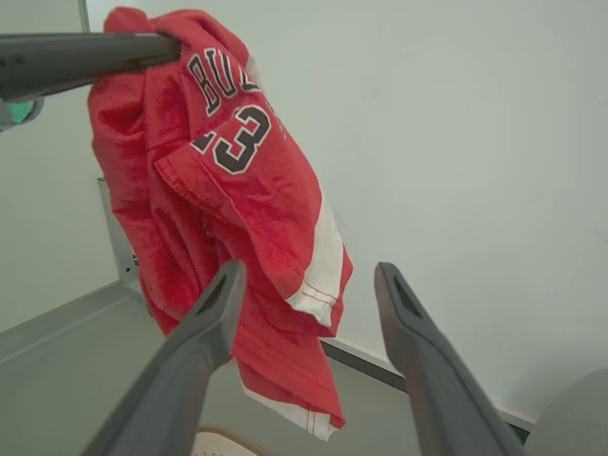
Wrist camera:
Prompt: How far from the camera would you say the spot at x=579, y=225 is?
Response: 45.3cm

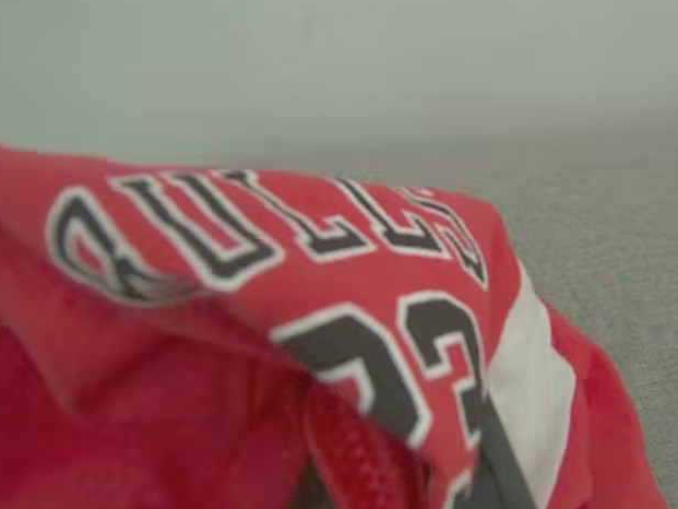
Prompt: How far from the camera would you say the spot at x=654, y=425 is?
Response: 13.7cm

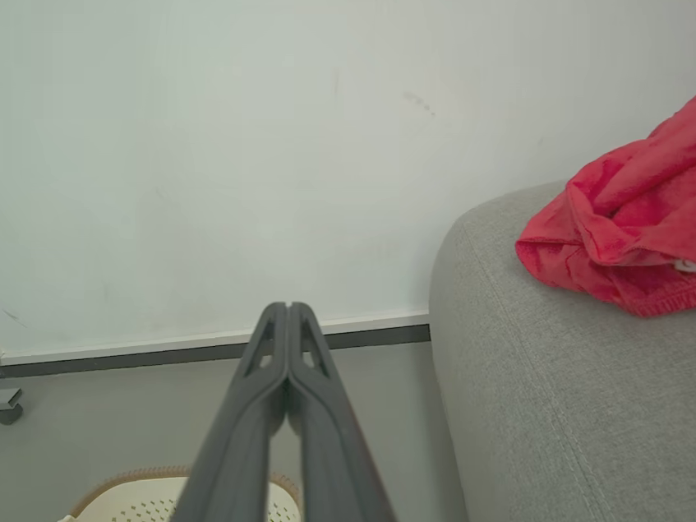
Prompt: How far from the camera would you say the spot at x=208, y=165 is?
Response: 62.0cm

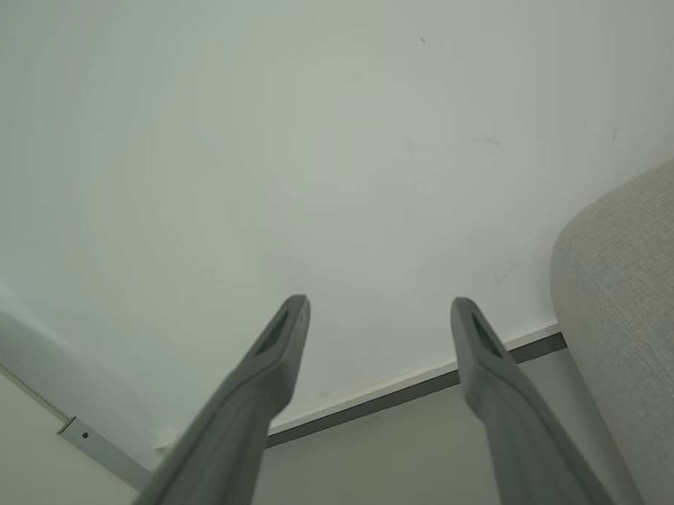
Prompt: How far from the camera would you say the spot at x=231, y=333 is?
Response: 79.2cm

